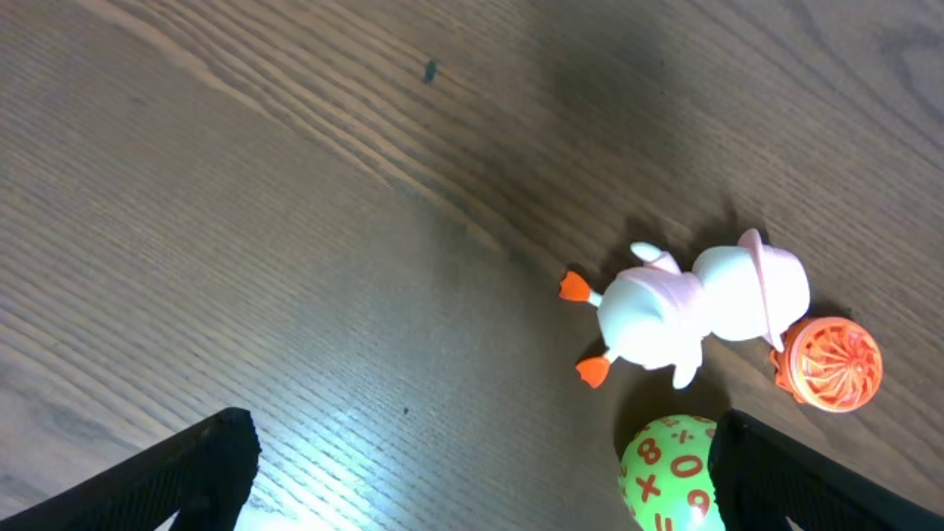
### Should a rope on the ball be pulled rightwards to centre it in the frame?
no

### Would turning the camera left swing it toward or away from the orange spoked round toy?
away from

### If the gripper was sweeping rightward in the camera view to line up with the orange spoked round toy and stopped now, which describes its error, overshot or stopped short?
stopped short

### Between the ball and the image centre, which has the larger pixel x-coordinate, the centre or the object?
the object

